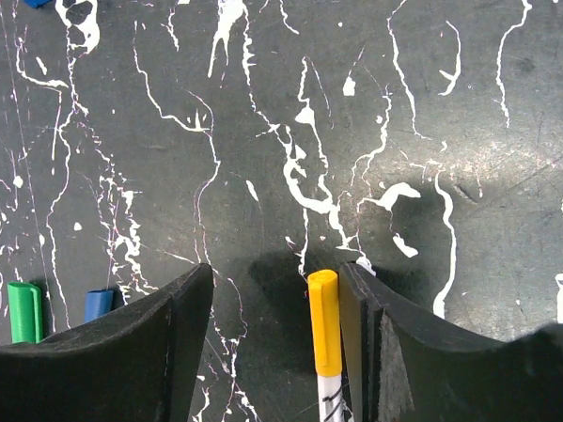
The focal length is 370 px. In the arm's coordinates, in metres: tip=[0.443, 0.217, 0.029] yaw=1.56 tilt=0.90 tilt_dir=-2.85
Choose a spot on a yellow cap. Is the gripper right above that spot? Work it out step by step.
Yellow cap: pixel (323, 287)
Going straight down, the gripper lands at: (286, 266)
Offset right in the picture ≈ 0.020 m
Offset up in the picture ≈ -0.006 m
Picture right, in the arm's axes = (cos(yaw), sin(yaw)) = (cos(1.56), sin(1.56)) = (0.011, 1.000)
Picture up, in the arm's axes = (-sin(yaw), cos(yaw)) = (-1.000, 0.011)
Move = offset right * picture right + offset up * picture up = 0.020 * (0.011, 1.000) + (-0.006) * (-1.000, 0.011) = (0.006, 0.020) m
Target = tip + move = (0.443, 0.217) + (0.006, 0.020) = (0.449, 0.237) m
Distance to move = sqrt(0.006^2 + 0.020^2) = 0.021 m
Lined up (within 0.02 m)? 0.021 >= 0.02, so no
